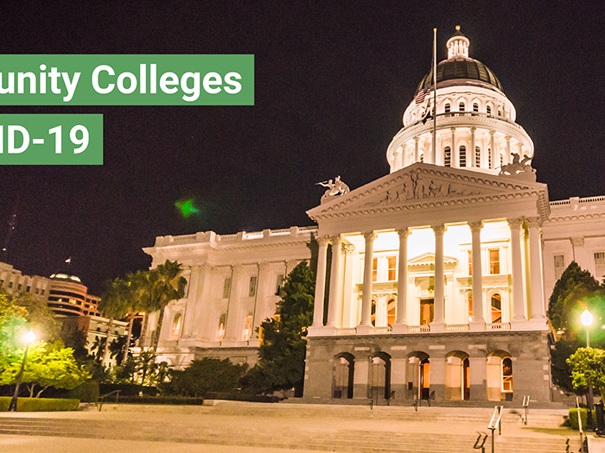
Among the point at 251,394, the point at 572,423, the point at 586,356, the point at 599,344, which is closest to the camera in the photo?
the point at 586,356

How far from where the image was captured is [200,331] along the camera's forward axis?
62.8 metres

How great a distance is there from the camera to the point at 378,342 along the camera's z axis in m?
43.6

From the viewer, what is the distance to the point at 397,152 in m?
75.2

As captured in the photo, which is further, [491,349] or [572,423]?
[491,349]

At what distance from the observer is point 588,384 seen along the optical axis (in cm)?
2086

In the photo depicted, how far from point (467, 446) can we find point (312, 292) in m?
29.8

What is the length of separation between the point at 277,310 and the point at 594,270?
2542 cm

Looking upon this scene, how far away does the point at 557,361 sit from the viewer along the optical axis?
131 ft

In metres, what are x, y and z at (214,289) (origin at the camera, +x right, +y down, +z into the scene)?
(-9.31, 6.69, 65.43)

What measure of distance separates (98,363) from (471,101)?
168 ft

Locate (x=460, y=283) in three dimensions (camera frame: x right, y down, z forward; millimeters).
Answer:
(12447, 4516, 49847)

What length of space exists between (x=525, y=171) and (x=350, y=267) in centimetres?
1541

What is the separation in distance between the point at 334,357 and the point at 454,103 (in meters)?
42.0

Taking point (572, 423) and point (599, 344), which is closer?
point (572, 423)

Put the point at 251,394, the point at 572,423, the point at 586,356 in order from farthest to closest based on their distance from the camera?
the point at 251,394, the point at 572,423, the point at 586,356

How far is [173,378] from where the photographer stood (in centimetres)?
4734

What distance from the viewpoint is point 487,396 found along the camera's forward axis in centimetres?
4109

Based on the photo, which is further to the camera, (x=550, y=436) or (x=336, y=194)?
(x=336, y=194)

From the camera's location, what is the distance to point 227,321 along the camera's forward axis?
6335cm

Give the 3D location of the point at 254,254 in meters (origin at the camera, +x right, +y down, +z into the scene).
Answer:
(-5.03, 2.89, 64.70)

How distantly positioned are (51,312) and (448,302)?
3457 centimetres

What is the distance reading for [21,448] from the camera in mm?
18238
